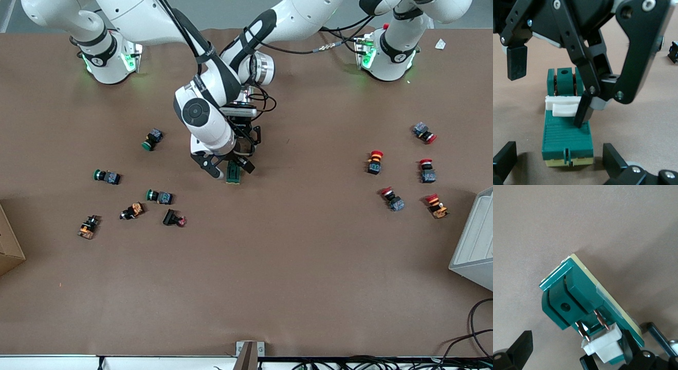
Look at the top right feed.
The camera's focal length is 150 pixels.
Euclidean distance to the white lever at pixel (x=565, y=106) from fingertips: 5.7 centimeters
